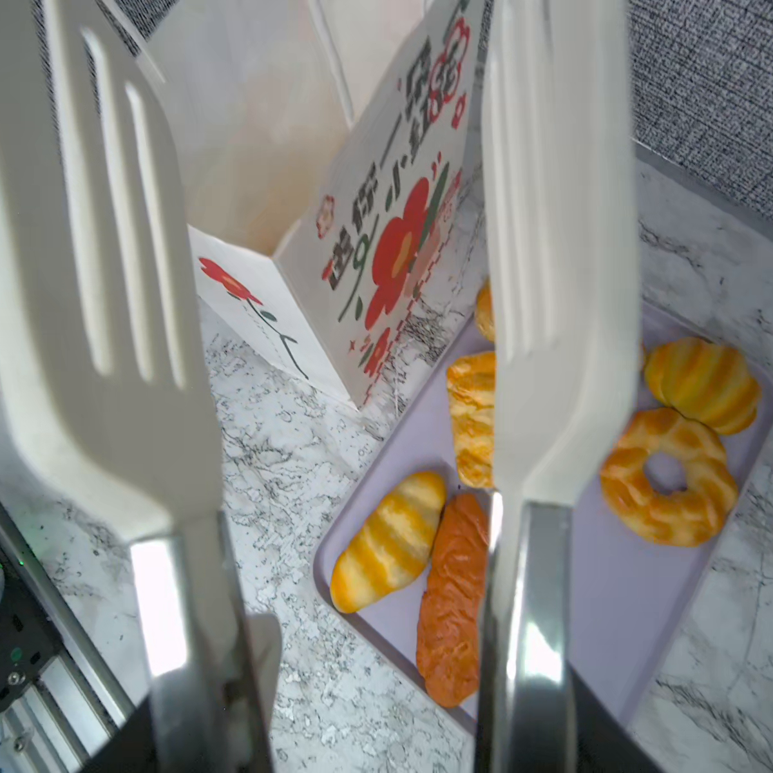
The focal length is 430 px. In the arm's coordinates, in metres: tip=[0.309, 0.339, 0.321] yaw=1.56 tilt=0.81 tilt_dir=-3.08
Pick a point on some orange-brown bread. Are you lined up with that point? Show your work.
Orange-brown bread: pixel (449, 639)
Where the gripper would land, going straight down: (402, 562)
Offset right in the image ≈ 0.037 m
Offset up in the image ≈ -0.051 m
Image right, in the arm's axes = (cos(yaw), sin(yaw)) = (cos(1.56), sin(1.56)) = (0.011, 1.000)
Image up, in the arm's axes = (-sin(yaw), cos(yaw)) = (-1.000, 0.011)
Move = offset right × image right + offset up × image up = 0.037 × (0.011, 1.000) + (-0.051) × (-1.000, 0.011) = (0.051, 0.036) m
Target = tip + move = (0.309, 0.339) + (0.051, 0.036) = (0.360, 0.375) m
Length of the move = √(0.051² + 0.036²) = 0.062 m
Lined up (within 0.02 m)? 0.062 ≥ 0.02, so no
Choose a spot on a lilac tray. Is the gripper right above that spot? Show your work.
Lilac tray: pixel (633, 581)
Where the gripper would land, going straight down: (402, 562)
Offset right in the image ≈ 0.193 m
Offset up in the image ≈ -0.012 m
Image right, in the arm's axes = (cos(yaw), sin(yaw)) = (cos(1.56), sin(1.56)) = (0.011, 1.000)
Image up, in the arm's axes = (-sin(yaw), cos(yaw)) = (-1.000, 0.011)
Move = offset right × image right + offset up × image up = 0.193 × (0.011, 1.000) + (-0.012) × (-1.000, 0.011) = (0.014, 0.193) m
Target = tip + move = (0.309, 0.339) + (0.014, 0.193) = (0.323, 0.532) m
Length of the move = √(0.014² + 0.193²) = 0.194 m
Lined up (within 0.02 m)? 0.194 ≥ 0.02, so no
